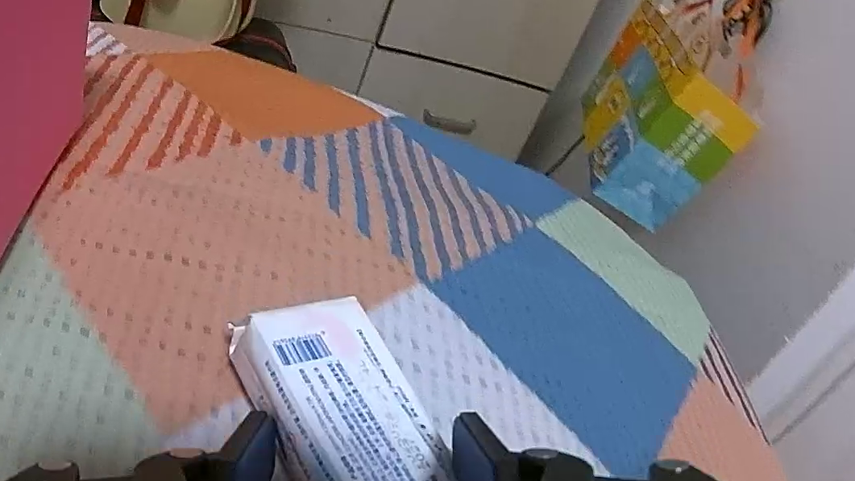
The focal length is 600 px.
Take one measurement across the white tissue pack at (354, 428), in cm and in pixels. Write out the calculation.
Actual span ≈ 4.1 cm
Edges: (285, 468), (415, 395)
Span in pixels = √((415 − 285)² + (468 − 395)²) = 149 px
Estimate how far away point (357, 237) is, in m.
0.260
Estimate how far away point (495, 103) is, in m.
1.004
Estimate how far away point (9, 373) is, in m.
0.159
